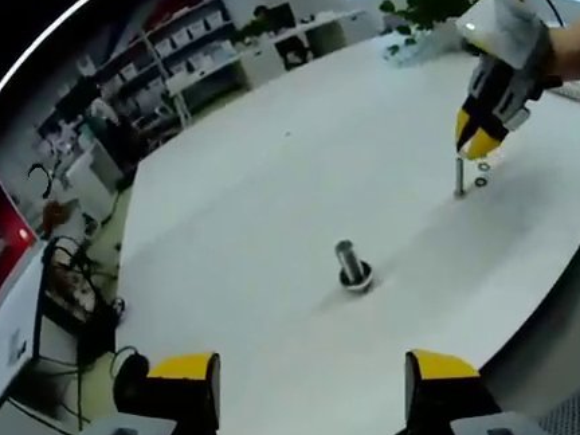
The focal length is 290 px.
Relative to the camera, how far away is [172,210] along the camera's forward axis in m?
0.637

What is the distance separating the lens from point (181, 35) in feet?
15.050

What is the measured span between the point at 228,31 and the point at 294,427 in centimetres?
627.0

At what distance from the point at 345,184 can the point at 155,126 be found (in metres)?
4.892

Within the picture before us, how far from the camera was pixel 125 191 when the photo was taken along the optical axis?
3611 millimetres

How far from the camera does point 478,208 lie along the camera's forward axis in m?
0.313

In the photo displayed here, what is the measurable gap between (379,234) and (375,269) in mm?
54

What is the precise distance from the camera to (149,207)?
0.717 meters

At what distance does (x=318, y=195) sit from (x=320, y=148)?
0.150 meters

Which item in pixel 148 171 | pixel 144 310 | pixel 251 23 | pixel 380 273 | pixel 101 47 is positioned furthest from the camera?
pixel 101 47

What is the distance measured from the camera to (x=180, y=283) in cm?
44.1

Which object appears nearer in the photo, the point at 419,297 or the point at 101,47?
the point at 419,297

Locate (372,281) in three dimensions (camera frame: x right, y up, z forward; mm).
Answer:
(94, -73, 310)

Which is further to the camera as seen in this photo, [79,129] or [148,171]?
[79,129]

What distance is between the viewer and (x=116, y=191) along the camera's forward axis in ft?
12.235

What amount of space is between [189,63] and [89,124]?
97.04 inches

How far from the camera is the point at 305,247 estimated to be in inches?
15.32

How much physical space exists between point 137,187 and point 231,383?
2.684ft

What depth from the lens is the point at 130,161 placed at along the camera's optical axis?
13.372 ft

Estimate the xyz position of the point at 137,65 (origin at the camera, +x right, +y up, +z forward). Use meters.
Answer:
(-3.130, 3.101, 4.573)

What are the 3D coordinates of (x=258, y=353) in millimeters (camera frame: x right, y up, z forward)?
(-38, -157, 302)

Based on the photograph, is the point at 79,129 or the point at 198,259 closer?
the point at 198,259

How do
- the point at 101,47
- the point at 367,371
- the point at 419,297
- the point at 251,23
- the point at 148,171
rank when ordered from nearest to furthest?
1. the point at 367,371
2. the point at 419,297
3. the point at 148,171
4. the point at 251,23
5. the point at 101,47
